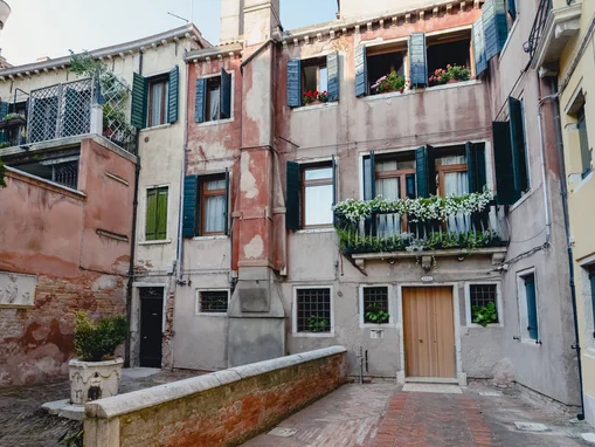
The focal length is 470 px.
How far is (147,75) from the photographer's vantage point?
14.6 m

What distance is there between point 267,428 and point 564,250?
5.28 meters

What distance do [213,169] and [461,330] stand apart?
7.73m

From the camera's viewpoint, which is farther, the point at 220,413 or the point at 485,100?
the point at 485,100

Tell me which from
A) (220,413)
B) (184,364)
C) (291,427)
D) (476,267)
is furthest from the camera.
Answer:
(184,364)

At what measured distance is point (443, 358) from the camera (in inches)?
420

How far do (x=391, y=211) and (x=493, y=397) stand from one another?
4.42 m

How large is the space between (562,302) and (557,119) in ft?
9.85

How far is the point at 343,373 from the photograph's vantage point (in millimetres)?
10347

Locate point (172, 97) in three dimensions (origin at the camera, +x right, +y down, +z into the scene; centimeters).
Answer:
(-370, -372, 1398)

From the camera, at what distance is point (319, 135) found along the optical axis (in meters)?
12.3

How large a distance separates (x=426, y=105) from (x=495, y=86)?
161 centimetres

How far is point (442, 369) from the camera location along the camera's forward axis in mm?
10649

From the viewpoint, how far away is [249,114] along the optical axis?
12419 mm

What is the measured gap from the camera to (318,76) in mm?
12956

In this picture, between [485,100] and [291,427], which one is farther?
[485,100]

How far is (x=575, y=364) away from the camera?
23.0 ft

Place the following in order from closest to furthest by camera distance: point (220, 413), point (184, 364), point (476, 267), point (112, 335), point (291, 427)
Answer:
1. point (220, 413)
2. point (291, 427)
3. point (112, 335)
4. point (476, 267)
5. point (184, 364)

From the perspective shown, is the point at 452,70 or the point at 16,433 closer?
the point at 16,433

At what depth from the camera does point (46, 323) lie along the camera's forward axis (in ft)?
36.0

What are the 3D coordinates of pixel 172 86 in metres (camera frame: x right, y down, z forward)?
(-3.71, -4.07, 14.01)

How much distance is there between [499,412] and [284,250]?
618 cm

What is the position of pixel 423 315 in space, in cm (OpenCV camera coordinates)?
(297, 216, 1095)
